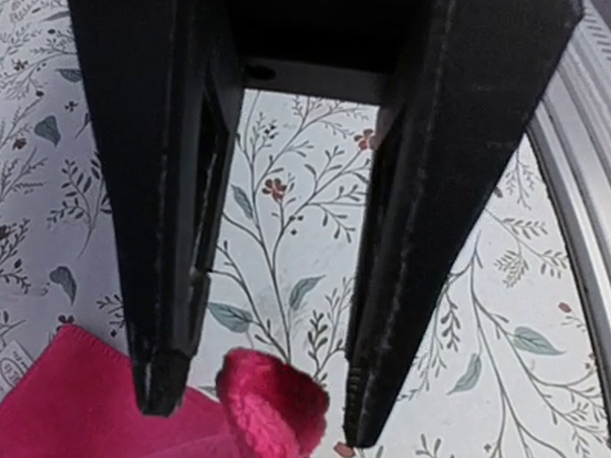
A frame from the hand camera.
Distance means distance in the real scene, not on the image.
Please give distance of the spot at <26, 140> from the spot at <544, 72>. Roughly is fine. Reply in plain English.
Roughly 38cm.
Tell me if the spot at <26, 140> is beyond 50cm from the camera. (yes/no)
No.
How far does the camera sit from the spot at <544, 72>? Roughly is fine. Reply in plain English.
It's roughly 7cm from the lens.
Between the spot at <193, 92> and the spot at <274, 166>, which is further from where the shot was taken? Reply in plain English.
My answer is the spot at <274, 166>.
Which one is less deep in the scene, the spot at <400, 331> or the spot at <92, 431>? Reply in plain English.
Pretty sure it's the spot at <400, 331>.
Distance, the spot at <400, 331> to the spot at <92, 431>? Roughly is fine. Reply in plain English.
Roughly 23cm.
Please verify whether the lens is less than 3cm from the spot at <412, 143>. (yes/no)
No.
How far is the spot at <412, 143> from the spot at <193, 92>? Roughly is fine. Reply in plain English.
It's about 3cm.
